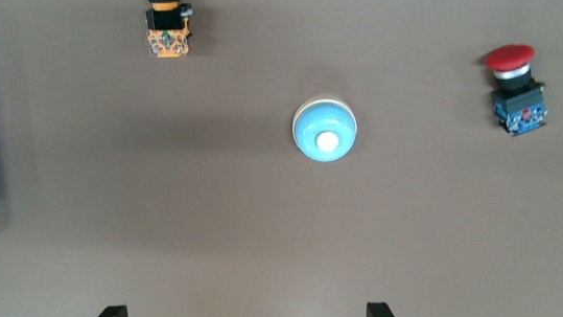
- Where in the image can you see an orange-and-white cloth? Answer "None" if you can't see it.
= None
